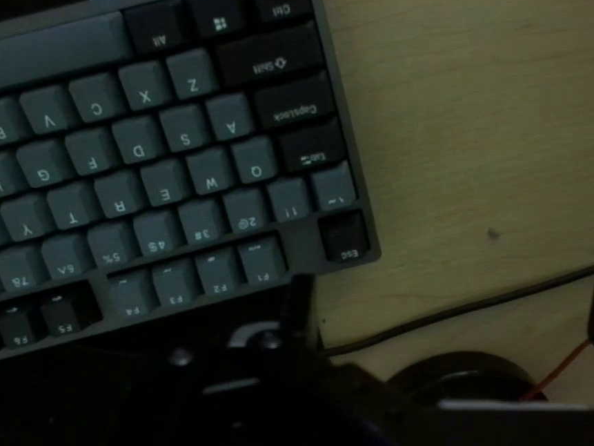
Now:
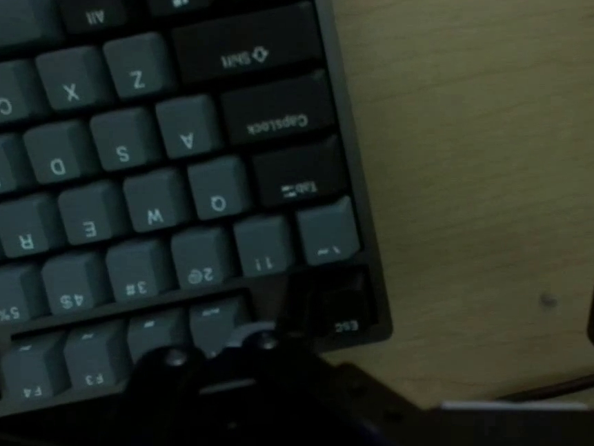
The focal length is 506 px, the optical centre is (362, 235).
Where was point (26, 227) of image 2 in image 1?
[119, 196]
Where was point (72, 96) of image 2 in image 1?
[145, 99]
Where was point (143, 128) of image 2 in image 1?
[198, 120]
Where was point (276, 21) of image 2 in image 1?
[291, 38]
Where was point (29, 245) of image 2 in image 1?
[122, 208]
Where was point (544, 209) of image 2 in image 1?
[489, 163]
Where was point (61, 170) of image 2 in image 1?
[141, 154]
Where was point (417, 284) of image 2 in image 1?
[398, 223]
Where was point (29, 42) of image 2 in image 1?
[111, 61]
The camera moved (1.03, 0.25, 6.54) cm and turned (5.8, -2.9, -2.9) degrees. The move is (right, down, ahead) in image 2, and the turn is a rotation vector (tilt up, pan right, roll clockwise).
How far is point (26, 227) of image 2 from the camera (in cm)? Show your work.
Same point in image 1: (119, 196)
Lens distortion: small
With the camera's turn undone = (119, 196) rotated by (-5.8, 2.9, 2.9) degrees = (152, 236)
Disparity in x = 152 - 26 = 126 px
Pixels from centre = 152 - 362 = -210 px
Depth = (focal length × move right - pixels from centre × move ahead) / disparity = (506 × 1.03 - (-210) × 6.54) / 126 = (521.18 - (-1373.4)) / 126 = 1894.58 / 126 = 15.0 cm
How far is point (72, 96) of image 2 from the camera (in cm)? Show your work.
Same point in image 1: (145, 99)
Lens distortion: small
With the camera's turn undone = (145, 99) rotated by (-5.8, 2.9, 2.9) degrees = (185, 145)
Disparity in x = 185 - 72 = 113 px
Pixels from centre = 185 - 362 = -177 px
Depth = (focal length × move right - pixels from centre × move ahead) / disparity = (506 × 1.03 - (-177) × 6.54) / 113 = (521.18 - (-1157.58)) / 113 = 1678.76 / 113 = 14.9 cm
